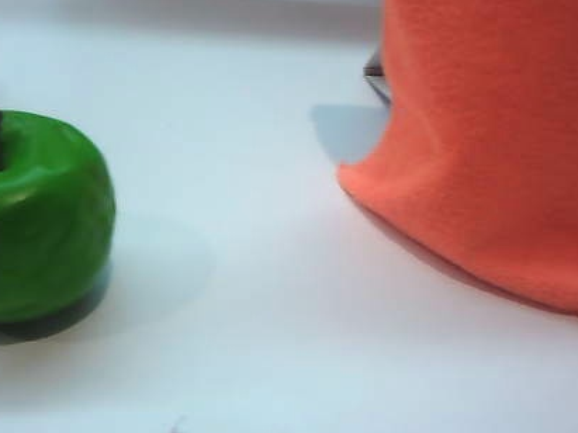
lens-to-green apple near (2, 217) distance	211 millimeters
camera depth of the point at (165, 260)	296 millimeters
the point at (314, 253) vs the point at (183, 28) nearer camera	the point at (314, 253)
